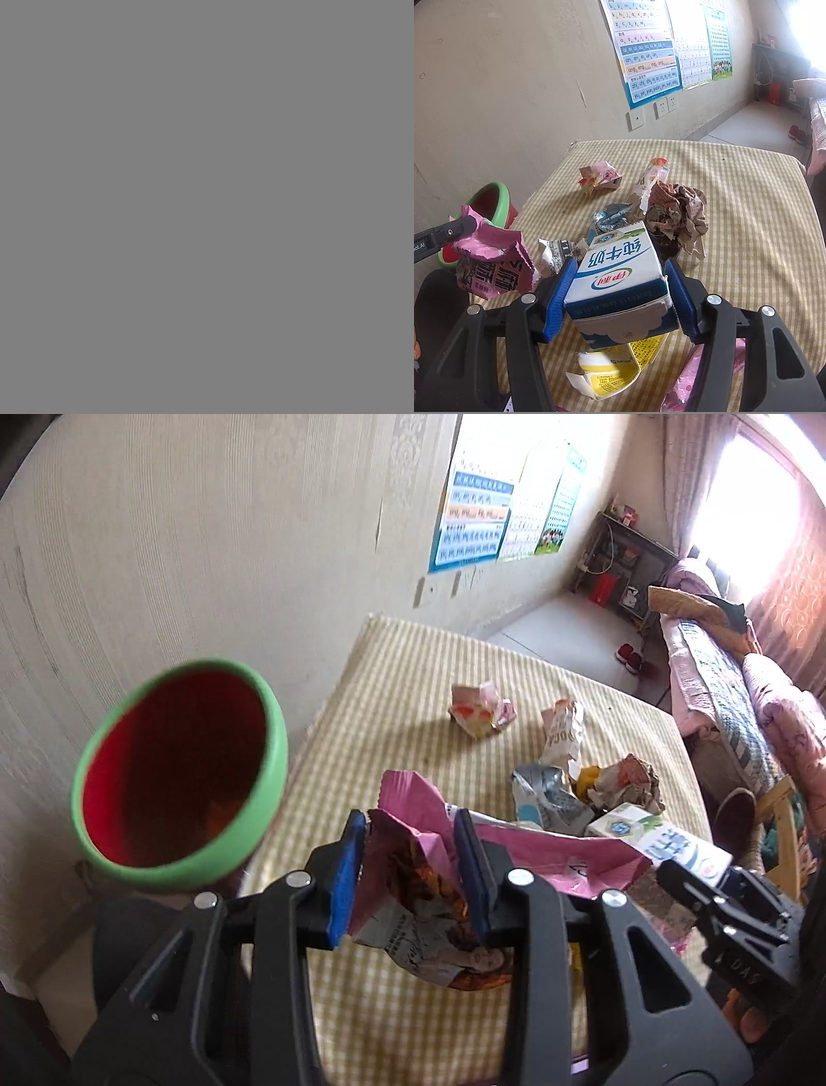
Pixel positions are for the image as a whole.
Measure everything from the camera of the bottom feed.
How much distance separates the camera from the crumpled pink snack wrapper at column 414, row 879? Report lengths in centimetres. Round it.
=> ~11 centimetres
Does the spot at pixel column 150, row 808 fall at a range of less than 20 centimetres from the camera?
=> no
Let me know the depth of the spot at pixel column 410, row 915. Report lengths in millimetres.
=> ~105 millimetres
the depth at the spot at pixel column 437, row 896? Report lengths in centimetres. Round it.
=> ~10 centimetres
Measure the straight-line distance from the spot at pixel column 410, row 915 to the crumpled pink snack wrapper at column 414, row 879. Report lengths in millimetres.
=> ~15 millimetres
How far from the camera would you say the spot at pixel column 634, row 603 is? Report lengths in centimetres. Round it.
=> ~189 centimetres
